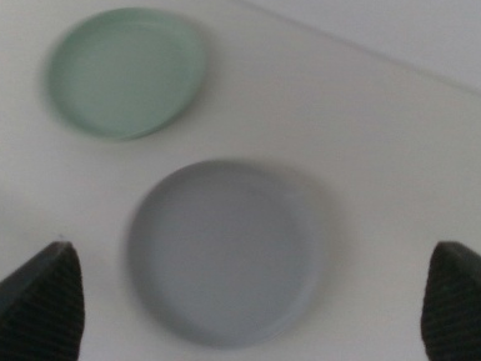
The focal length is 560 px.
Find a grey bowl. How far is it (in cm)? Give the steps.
Position in the image: (224, 247)
Edge pixels: (136, 211), (319, 296)
Size in the image = √((319 - 136)² + (296 - 211)²) = 202 px
Actual size ≈ 18.6 cm
Depth = focal length · actual size / size in the image = 560 · 18.6 / 202 = 51.6 cm
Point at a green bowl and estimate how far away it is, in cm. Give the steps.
Position in the image: (126, 71)
Edge pixels: (46, 73), (205, 73)
Size in the image = 205 - 46 = 159 px
Actual size ≈ 19.0 cm
Depth = focal length · actual size / size in the image = 560 · 19.0 / 159 = 66.9 cm
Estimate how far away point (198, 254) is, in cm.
52.7
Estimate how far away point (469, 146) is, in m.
0.557
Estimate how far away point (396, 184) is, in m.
0.545
